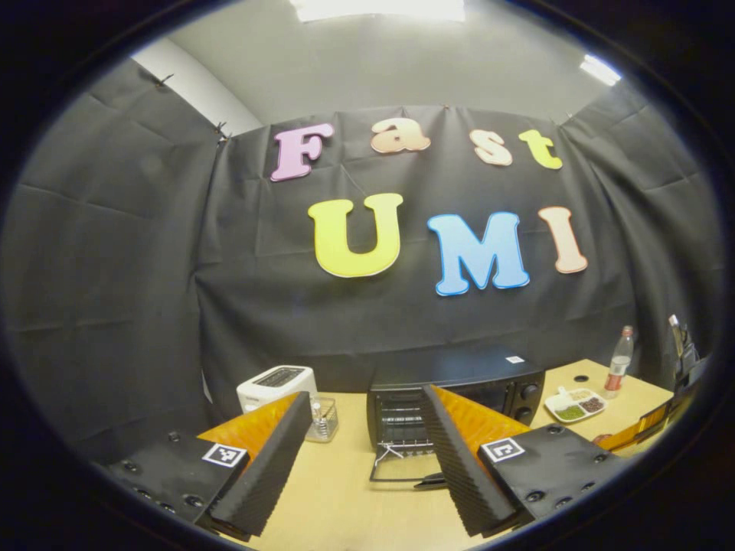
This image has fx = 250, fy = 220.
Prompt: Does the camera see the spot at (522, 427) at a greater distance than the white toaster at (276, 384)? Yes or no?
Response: no

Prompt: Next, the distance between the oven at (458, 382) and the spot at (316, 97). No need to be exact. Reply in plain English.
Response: Best guess: 245 centimetres.

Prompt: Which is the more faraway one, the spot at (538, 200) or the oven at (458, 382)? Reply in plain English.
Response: I'd go with the spot at (538, 200).

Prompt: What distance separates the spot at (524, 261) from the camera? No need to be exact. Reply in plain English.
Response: I'd say 75 centimetres.

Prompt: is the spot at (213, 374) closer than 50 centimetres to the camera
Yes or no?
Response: no

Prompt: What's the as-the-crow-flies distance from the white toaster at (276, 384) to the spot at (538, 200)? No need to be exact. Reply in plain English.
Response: Looks like 117 centimetres.

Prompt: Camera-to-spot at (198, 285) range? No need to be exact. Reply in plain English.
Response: The spot at (198, 285) sits about 79 centimetres away.

